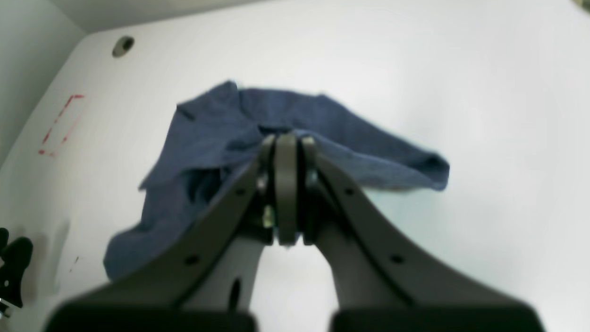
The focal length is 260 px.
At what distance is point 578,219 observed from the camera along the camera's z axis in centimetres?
23.1

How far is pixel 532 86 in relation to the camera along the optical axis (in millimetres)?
293

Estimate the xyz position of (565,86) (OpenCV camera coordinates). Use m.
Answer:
(0.299, -0.088, 0.282)

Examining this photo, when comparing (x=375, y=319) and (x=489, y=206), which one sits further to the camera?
(x=489, y=206)

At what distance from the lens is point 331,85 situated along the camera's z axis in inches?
14.82

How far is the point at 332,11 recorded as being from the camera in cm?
44.2

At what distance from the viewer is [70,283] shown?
0.376m

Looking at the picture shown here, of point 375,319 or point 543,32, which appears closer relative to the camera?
point 375,319

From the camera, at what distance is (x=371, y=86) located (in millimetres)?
356

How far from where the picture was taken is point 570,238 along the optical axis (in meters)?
0.228

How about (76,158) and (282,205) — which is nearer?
(282,205)

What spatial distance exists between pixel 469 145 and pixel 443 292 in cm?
29.4

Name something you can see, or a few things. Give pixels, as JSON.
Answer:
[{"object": "t-shirt", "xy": [219, 139]}]

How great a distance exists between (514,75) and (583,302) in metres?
0.241

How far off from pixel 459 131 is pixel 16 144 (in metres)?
0.886

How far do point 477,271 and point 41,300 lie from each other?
577mm

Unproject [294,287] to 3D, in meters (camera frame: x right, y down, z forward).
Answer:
(0.000, 0.133, 0.280)

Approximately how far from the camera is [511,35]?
327 millimetres
